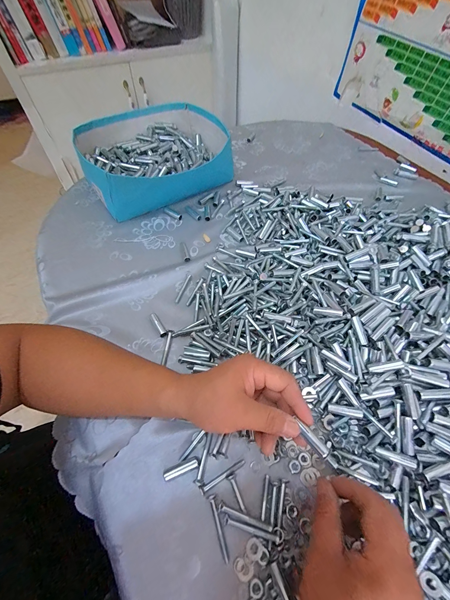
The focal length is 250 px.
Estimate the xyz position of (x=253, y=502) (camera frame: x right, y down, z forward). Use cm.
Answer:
(3.1, 21.9, 27.4)

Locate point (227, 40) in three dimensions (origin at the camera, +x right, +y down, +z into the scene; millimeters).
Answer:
(11, -1026, 1012)

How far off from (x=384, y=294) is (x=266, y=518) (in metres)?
0.340

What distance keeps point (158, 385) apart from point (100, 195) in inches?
15.89

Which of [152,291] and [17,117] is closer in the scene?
[152,291]

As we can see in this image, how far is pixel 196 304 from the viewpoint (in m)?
0.401

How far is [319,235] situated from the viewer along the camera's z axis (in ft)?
1.513

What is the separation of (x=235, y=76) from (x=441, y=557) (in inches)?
59.24

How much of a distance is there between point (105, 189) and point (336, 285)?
43.7 cm

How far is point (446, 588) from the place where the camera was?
0.735 ft

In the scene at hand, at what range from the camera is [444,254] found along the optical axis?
0.424 meters

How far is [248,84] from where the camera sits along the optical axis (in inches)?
43.32

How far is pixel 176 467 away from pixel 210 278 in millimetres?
265

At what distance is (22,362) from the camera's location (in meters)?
0.268

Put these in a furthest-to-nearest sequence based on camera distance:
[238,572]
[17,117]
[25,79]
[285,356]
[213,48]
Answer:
[17,117], [213,48], [25,79], [285,356], [238,572]

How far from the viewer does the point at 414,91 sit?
59.9cm

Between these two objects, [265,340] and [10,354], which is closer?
[10,354]

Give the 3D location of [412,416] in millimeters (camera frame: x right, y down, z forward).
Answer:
(215, 134, 290)

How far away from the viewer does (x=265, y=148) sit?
26.33 inches

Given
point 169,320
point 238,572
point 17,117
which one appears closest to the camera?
point 238,572

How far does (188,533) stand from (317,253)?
42.1 cm

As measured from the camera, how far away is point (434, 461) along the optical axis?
27.3cm

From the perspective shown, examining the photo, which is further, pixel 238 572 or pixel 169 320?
pixel 169 320
